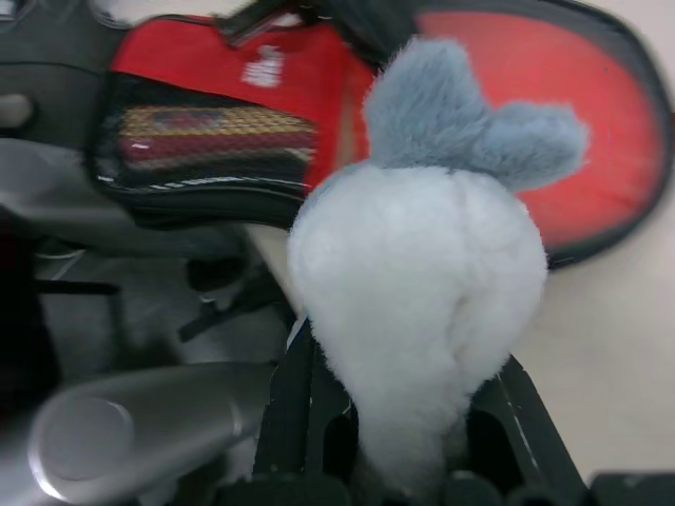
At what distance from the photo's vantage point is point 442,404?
61 mm

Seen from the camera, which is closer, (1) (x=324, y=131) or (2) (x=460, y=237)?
(2) (x=460, y=237)

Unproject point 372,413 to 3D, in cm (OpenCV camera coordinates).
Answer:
(0.6, 2.4, 6.2)

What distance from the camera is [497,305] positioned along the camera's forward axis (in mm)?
62

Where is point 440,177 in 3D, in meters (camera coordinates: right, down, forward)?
(0.017, -0.012, 0.066)

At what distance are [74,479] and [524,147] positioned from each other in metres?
0.32

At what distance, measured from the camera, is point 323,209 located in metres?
0.07

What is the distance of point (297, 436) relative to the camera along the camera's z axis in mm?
58

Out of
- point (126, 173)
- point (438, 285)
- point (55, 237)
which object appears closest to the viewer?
point (438, 285)

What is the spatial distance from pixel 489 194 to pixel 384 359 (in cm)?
3.0

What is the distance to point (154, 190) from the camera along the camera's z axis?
20.8 cm

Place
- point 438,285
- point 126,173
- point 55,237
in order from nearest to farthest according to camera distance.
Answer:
point 438,285
point 126,173
point 55,237

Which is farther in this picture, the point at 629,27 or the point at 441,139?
the point at 629,27

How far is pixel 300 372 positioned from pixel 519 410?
0.03 m

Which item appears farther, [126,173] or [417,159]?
[126,173]

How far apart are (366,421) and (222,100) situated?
198 mm

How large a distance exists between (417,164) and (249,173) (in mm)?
155

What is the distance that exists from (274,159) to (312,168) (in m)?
0.02

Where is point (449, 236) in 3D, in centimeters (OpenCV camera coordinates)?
(1.7, -0.2, 6.0)

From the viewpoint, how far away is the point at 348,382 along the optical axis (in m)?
0.06

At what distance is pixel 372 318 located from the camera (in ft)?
0.20

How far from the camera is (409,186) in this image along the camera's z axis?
6.5 centimetres

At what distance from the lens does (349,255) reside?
61 millimetres
